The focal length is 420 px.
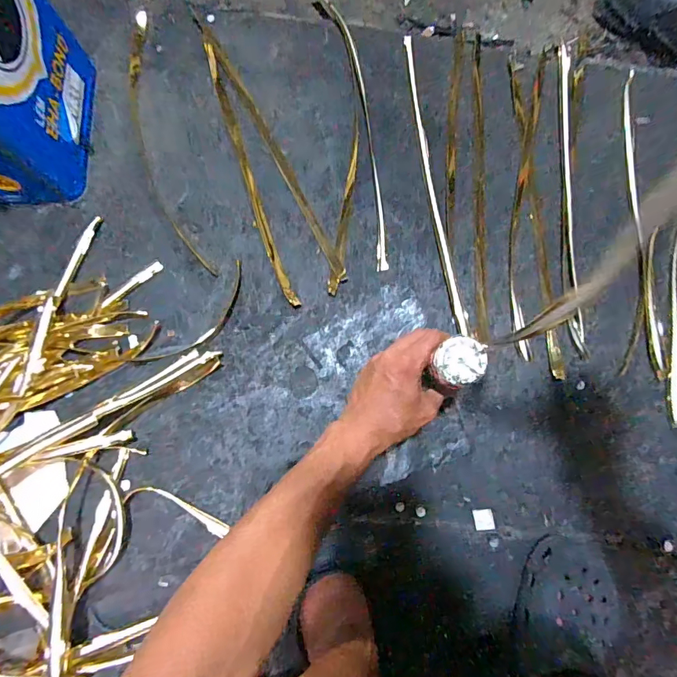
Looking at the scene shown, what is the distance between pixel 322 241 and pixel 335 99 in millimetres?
218

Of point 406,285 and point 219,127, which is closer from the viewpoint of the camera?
point 406,285

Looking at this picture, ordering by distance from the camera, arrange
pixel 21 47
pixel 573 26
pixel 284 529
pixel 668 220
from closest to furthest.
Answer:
pixel 284 529
pixel 21 47
pixel 668 220
pixel 573 26

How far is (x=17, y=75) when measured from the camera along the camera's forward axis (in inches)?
18.45

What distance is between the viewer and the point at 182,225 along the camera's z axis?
22.83 inches

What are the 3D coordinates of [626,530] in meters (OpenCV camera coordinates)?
(0.349, 0.233, 0.506)

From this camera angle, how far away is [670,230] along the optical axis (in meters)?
0.539

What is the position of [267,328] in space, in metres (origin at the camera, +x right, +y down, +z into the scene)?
(-0.092, -0.013, 0.549)

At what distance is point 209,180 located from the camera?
1.959ft

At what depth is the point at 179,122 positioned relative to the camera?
60.8 centimetres

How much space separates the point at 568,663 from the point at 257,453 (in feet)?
1.321

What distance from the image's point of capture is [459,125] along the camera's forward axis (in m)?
0.594

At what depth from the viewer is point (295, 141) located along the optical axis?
60.5cm

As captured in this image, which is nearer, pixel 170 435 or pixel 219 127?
pixel 170 435

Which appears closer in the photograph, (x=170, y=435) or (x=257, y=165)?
(x=170, y=435)

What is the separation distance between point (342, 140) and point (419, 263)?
0.211 metres

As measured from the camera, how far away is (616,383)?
0.527 metres

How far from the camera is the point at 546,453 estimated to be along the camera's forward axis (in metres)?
0.529

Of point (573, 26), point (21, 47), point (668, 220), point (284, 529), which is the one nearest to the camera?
point (284, 529)

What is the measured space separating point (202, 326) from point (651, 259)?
1.945 ft

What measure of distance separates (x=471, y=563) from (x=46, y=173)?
2.362 ft

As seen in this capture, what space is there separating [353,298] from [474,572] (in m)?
0.364

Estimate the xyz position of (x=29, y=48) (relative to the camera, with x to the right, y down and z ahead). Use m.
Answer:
(-0.354, -0.333, 0.488)
